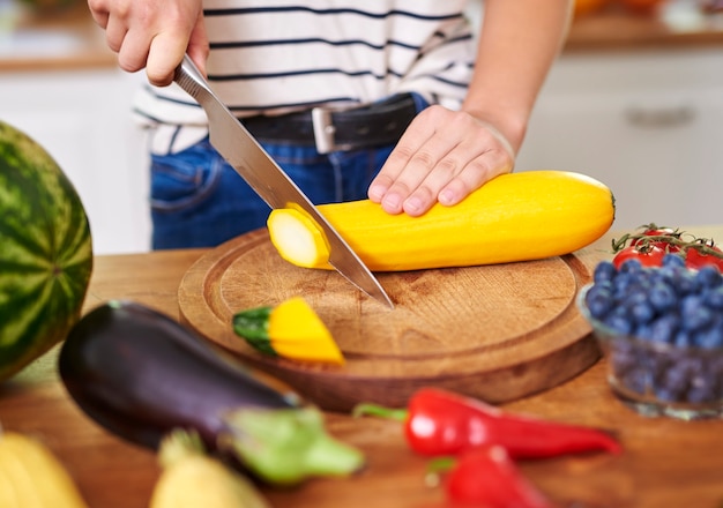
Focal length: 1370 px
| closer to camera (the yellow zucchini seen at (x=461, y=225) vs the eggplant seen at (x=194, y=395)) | eggplant |
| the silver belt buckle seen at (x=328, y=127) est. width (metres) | 0.036 |
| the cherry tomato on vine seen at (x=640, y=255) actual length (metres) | 0.031 |
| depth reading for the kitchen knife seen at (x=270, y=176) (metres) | 0.820 |
